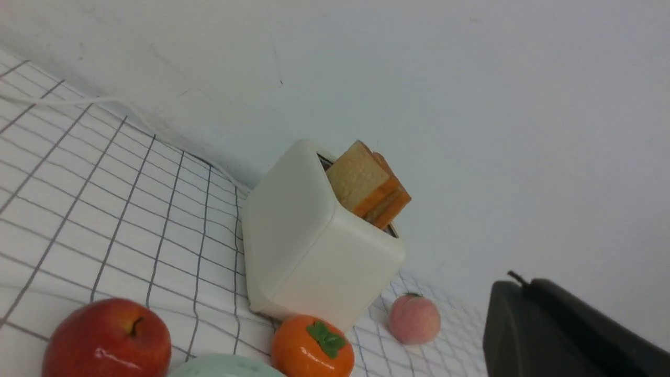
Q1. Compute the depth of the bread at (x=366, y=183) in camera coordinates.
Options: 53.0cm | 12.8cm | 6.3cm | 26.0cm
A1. 53.0cm

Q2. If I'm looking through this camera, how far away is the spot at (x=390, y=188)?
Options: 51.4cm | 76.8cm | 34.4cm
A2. 51.4cm

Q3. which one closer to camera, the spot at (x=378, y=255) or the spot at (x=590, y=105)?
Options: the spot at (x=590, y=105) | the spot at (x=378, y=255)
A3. the spot at (x=378, y=255)

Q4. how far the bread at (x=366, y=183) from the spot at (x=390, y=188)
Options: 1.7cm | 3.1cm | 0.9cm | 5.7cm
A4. 3.1cm

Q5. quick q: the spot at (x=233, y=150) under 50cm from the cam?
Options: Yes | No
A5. No

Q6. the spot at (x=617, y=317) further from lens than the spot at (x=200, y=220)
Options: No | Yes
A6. Yes

